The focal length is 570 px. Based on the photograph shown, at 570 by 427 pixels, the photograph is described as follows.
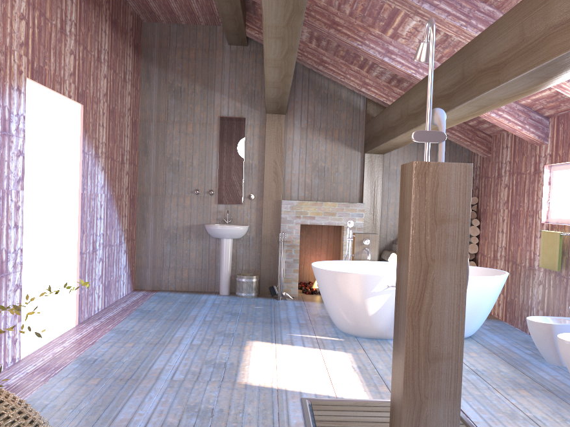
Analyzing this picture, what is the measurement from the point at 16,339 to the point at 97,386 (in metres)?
0.92

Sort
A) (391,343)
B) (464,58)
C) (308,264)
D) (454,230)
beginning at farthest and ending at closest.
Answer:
(308,264) > (391,343) > (464,58) > (454,230)

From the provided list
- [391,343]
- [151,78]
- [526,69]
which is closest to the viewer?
[526,69]

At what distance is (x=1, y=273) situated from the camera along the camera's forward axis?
13.3 feet

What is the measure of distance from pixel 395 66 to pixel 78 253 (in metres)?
3.62

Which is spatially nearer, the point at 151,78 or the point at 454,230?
the point at 454,230

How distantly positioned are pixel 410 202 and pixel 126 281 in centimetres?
568

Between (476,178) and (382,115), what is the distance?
1911 mm

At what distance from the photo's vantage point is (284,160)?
788cm

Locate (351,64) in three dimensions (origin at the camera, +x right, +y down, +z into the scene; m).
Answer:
(0.83, -1.86, 7.18)

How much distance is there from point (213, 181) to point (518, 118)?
3989 millimetres

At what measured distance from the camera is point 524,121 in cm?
568

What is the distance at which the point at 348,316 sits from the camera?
539cm

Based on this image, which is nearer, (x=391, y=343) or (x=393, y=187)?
(x=391, y=343)

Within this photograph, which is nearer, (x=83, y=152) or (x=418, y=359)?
(x=418, y=359)

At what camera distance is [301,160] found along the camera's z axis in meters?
7.89

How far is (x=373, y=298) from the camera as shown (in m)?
5.26

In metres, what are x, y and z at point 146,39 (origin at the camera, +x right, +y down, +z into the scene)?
(-1.87, -2.35, 7.80)

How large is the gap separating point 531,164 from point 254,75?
3776mm

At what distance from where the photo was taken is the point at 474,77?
11.9 feet

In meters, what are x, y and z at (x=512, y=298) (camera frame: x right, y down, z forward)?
(2.55, 0.95, 6.36)

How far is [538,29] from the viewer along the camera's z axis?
2789 mm

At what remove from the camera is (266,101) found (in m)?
6.83
